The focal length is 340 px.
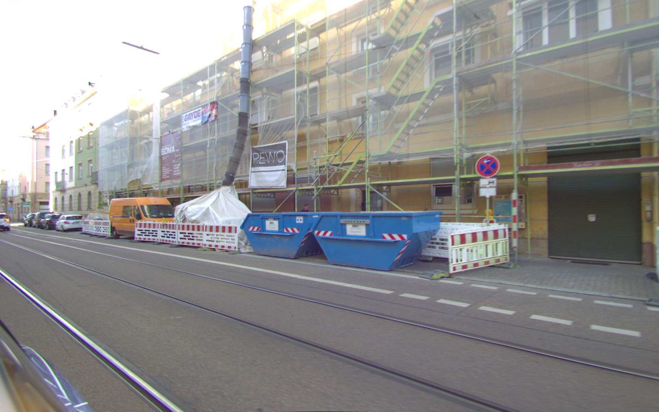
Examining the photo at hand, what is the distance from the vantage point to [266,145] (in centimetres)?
1727

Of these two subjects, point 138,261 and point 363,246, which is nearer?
point 363,246

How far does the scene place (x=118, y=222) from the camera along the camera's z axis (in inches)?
803

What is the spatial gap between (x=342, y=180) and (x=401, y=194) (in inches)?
94.9

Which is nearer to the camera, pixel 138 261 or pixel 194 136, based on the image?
pixel 138 261

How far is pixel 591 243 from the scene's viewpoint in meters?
9.58

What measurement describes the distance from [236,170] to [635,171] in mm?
14144

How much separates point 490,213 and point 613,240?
3134 millimetres

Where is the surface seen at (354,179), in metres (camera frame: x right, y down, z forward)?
(1.30, -1.09, 14.92)

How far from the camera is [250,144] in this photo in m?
18.1

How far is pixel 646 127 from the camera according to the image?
27.9 feet

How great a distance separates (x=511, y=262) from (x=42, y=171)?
77.6 metres

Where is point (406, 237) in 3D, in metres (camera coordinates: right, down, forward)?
(2.06, 0.80, 8.61)

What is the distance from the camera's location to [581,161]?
32.0 feet

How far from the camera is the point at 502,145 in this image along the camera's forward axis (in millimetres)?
10735

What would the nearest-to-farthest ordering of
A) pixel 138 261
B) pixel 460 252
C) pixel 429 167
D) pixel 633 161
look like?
1. pixel 633 161
2. pixel 460 252
3. pixel 138 261
4. pixel 429 167

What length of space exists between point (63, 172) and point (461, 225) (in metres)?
55.1

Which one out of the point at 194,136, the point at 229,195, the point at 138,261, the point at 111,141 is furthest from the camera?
the point at 111,141

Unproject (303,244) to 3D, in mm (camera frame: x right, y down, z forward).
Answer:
(-678, 1279, 11203)

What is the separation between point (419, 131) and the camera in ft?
35.7

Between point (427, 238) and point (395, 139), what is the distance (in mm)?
5278

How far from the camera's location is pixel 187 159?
24282mm

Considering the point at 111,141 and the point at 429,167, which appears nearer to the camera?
the point at 429,167
